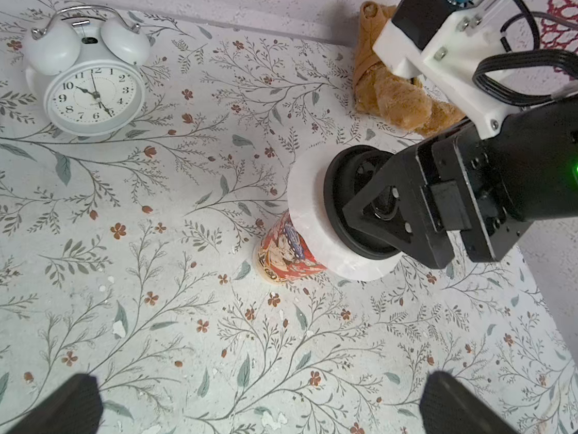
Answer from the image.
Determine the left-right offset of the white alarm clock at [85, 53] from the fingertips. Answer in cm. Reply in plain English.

Maybe 16.8cm to the left.

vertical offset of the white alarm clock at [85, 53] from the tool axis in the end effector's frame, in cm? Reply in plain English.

5.2cm up relative to the gripper axis.

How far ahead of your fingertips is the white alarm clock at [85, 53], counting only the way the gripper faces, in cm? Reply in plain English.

Still 27.7cm.

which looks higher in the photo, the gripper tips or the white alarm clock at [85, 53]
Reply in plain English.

In the photo, the white alarm clock at [85, 53] appears higher than the gripper tips.

